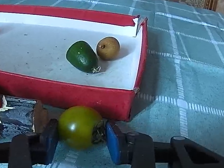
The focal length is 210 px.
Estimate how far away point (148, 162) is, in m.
0.069
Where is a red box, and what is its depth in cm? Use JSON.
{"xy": [61, 91], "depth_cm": 17.5}
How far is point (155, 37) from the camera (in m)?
0.336
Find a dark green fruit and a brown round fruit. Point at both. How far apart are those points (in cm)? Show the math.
Dark green fruit: pixel (82, 56), depth ~ 22.9 cm
Brown round fruit: pixel (107, 47), depth ~ 25.0 cm
Difference in the image plane ~ 3.3 cm
Depth difference = 25.0 - 22.9 = 2.1 cm
Total distance = sqrt(difference in the image plane**2 + depth difference**2) = sqrt(3.3**2 + 2.1**2) = 3.9 cm
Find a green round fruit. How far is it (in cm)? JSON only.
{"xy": [81, 126], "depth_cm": 13.7}
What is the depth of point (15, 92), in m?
0.192
